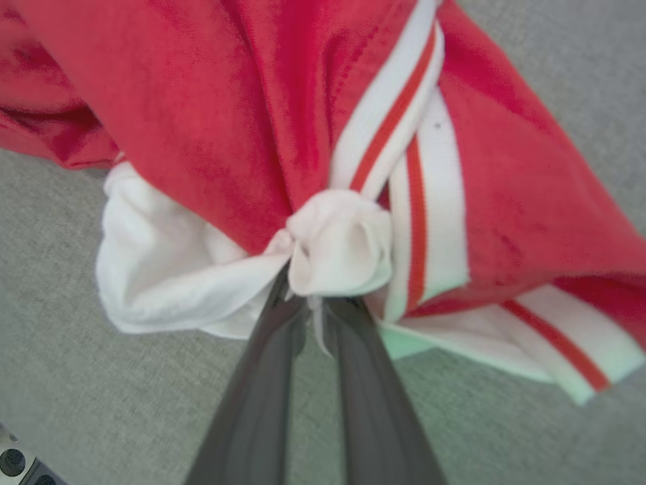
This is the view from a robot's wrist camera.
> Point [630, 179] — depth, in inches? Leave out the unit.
4.7
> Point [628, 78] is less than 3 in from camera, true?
nope
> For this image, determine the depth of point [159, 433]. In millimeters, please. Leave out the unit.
121
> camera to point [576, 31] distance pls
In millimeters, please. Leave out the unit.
122
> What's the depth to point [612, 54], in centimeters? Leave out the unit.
12.3
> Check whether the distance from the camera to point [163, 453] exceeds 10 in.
nope
